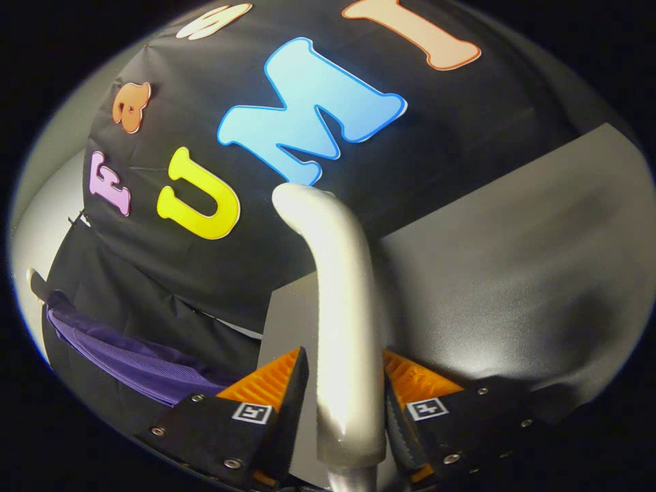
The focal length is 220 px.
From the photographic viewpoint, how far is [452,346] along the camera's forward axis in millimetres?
111

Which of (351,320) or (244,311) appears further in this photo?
(244,311)

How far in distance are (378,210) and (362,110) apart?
273 millimetres

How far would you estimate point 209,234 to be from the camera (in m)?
0.663

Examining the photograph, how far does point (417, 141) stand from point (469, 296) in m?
0.410

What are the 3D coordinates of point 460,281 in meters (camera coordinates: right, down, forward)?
(0.090, 0.027, 0.131)

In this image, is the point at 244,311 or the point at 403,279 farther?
the point at 244,311

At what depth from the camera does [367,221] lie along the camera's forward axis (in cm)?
55.6

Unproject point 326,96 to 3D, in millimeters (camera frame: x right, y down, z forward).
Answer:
(-6, -340, 349)

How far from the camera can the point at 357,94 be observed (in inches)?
13.33

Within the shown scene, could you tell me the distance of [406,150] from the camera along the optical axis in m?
0.416

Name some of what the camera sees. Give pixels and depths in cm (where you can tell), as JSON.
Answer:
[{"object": "black cloth wall", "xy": [437, 149], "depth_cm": 39.8}, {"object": "silver garment steamer", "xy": [342, 301], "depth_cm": 11.1}, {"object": "pale hanger", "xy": [35, 282]}, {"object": "purple garment", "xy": [128, 359]}, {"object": "pale wall", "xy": [46, 206]}]

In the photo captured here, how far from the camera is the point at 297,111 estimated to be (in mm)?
380

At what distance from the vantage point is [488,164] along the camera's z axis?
0.387m

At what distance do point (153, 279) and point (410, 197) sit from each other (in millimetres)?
1146

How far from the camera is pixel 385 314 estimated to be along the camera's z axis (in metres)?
0.167

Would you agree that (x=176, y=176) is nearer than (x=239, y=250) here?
Yes

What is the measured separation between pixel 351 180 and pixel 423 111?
0.800 feet
